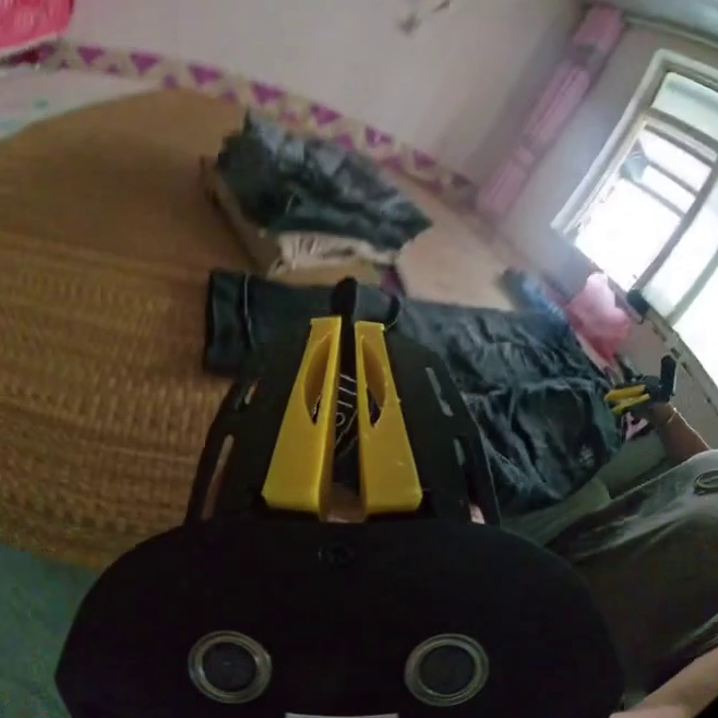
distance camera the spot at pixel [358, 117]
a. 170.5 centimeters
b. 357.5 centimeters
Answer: a
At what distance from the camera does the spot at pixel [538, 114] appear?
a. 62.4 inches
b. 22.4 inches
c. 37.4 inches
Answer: a
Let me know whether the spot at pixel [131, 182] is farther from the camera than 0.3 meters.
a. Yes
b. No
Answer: a
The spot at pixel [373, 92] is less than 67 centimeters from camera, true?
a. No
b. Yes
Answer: a
